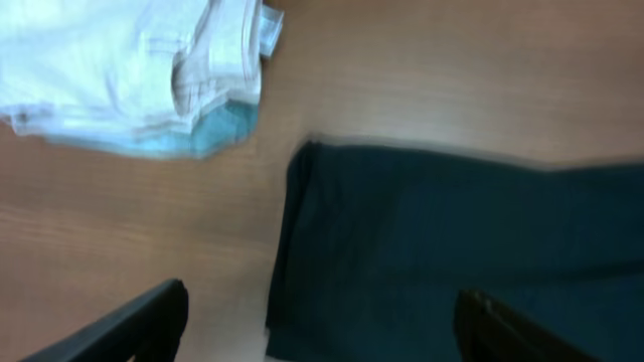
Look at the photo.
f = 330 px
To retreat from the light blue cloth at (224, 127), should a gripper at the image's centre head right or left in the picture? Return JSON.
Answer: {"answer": "right"}
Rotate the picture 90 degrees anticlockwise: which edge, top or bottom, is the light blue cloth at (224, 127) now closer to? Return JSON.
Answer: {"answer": "bottom"}
